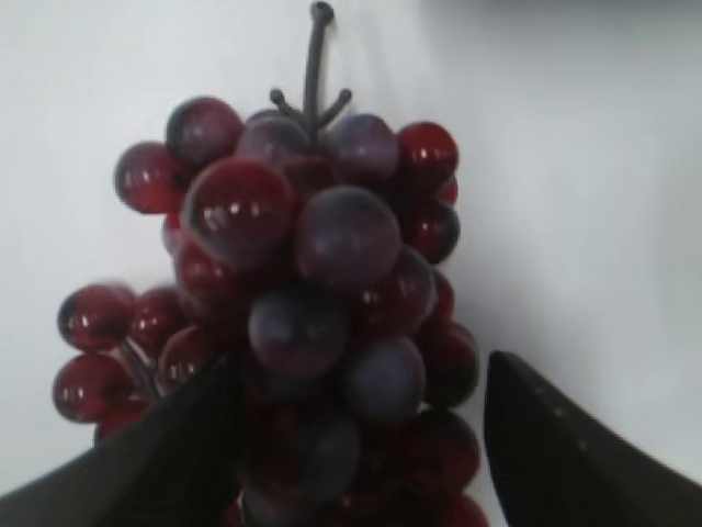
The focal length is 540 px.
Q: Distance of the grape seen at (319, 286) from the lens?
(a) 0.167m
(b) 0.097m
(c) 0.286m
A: (b) 0.097m
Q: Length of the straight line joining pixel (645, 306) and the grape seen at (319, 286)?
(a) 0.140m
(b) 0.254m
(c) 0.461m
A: (a) 0.140m
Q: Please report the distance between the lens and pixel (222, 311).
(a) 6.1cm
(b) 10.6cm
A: (b) 10.6cm
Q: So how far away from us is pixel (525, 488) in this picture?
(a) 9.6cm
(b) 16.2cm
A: (a) 9.6cm
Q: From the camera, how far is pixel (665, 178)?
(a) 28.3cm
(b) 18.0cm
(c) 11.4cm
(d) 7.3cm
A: (b) 18.0cm
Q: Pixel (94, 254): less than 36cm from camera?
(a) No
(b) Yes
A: (b) Yes
